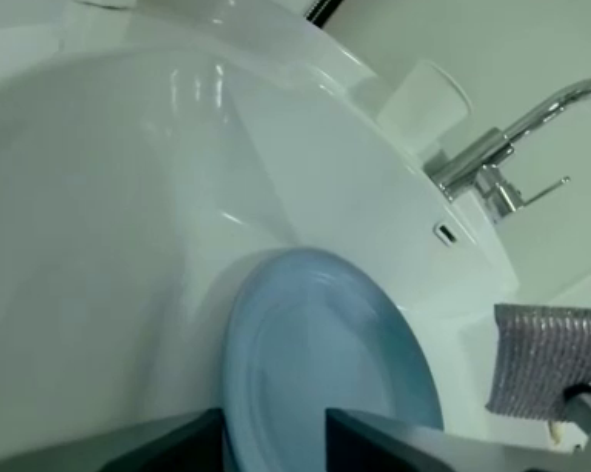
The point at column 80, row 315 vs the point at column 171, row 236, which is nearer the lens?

The point at column 80, row 315

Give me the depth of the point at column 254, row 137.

About 17.7 cm

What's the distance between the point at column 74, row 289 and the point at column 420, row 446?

About 16.9 cm

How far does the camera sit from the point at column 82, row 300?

About 8.9 cm

